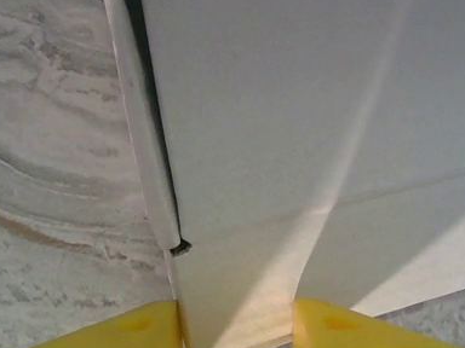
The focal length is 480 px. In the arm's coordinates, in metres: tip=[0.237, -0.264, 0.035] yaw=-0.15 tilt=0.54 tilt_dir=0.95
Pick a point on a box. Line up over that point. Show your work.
Box: pixel (355, 75)
Going straight down, the gripper lands at: (234, 326)
Offset right in the image ≈ 0.021 m
Offset up in the image ≈ 0.049 m
Image right, in the arm's axes = (cos(yaw), sin(yaw)) = (cos(-0.15), sin(-0.15)) = (0.989, -0.149)
Image up, in the arm's axes = (-sin(yaw), cos(yaw)) = (0.149, 0.989)
Move = offset right · image right + offset up · image up = 0.021 · (0.989, -0.149) + 0.049 · (0.149, 0.989) = (0.028, 0.045) m
Goal = tip + move = (0.237, -0.264) + (0.028, 0.045) = (0.265, -0.219) m
Length of the move = √(0.028² + 0.045²) = 0.053 m
Lined up already (within 0.02 m)? 0.053 ≥ 0.02, so no
